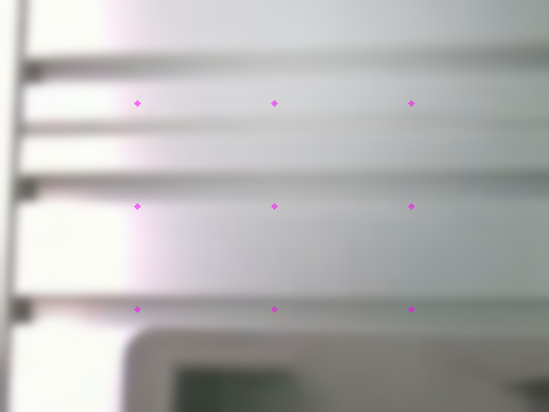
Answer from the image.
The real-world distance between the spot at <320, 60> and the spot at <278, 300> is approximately 7.5 centimeters.
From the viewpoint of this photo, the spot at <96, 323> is 23.5 centimeters away.
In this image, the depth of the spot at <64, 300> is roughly 23.7 centimeters.
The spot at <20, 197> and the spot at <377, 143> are 11.1 centimeters apart.
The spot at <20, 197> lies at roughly 24.1 centimeters from the camera.
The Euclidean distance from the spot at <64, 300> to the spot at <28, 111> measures 6.0 centimeters.
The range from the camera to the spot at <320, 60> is 25.5 centimeters.
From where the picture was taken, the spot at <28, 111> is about 24.3 centimeters away.
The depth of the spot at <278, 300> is 23.9 centimeters.
